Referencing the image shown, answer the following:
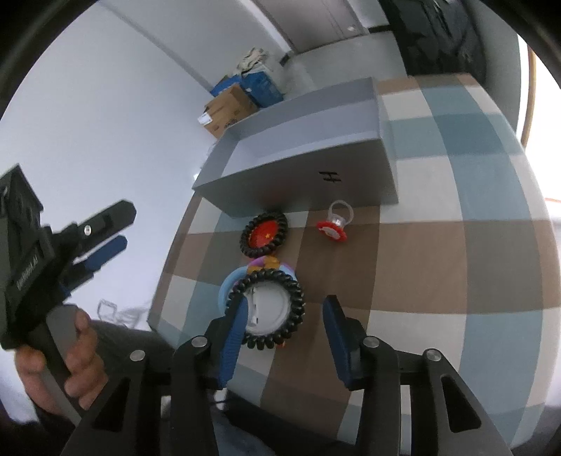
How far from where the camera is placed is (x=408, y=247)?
0.419 ft

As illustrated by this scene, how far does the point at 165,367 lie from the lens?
63 mm

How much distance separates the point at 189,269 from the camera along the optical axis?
249mm

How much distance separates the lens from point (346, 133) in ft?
0.650

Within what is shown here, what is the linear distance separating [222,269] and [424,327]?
0.620ft

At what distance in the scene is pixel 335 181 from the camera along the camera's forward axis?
14.3 centimetres

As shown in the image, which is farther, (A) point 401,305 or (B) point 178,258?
(B) point 178,258

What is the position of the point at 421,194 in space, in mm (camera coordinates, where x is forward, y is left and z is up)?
(136, -101, 37)

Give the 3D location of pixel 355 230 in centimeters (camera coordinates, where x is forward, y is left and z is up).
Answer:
(15.6, -5.1, 1.0)

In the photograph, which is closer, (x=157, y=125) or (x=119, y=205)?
(x=119, y=205)

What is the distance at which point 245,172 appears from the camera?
15.7 centimetres

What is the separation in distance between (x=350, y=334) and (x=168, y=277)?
10.72 inches

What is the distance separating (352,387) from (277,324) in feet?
0.228

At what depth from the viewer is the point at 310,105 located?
18.0 centimetres

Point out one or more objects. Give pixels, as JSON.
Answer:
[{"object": "black coil bracelet", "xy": [267, 308]}]

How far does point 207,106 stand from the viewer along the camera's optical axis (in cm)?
101.4

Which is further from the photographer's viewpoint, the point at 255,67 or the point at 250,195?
the point at 255,67

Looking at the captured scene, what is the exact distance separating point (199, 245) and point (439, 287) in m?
0.256
